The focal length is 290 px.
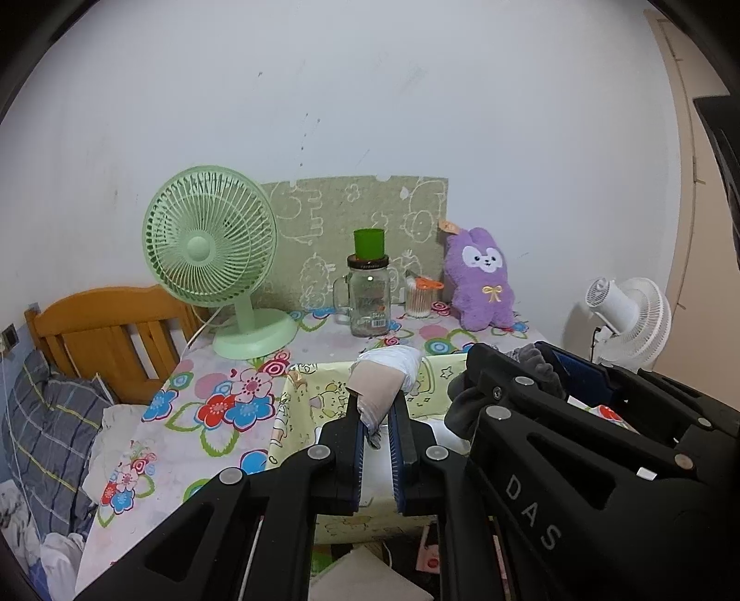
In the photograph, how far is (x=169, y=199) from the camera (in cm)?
28.6

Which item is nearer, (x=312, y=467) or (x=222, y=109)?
(x=312, y=467)

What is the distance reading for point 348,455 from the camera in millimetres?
77

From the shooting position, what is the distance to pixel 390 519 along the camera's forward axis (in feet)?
0.528

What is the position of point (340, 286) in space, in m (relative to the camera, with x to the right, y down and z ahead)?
(-0.070, -0.079, 0.605)

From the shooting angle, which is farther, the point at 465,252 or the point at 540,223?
the point at 540,223

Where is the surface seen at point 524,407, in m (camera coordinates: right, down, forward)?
(0.046, 0.026, 0.076)

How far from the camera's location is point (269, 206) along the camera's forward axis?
1.127 ft

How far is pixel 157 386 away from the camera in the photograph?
2.098 ft

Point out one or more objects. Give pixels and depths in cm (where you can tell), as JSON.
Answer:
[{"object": "yellow fabric box", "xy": [296, 407], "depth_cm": 25.3}, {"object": "bed", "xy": [46, 416]}, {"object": "rolled beige-and-white sock", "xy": [384, 379], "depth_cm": 11.1}]

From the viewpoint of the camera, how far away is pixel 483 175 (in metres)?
0.530

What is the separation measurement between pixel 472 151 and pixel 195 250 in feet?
1.825

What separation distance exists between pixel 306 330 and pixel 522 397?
500 millimetres

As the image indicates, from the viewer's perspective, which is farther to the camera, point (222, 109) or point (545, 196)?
point (545, 196)

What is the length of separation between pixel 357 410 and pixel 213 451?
0.945ft

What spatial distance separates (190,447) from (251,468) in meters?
0.096

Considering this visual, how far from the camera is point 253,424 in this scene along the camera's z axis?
32.7 cm

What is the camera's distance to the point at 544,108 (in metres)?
0.446
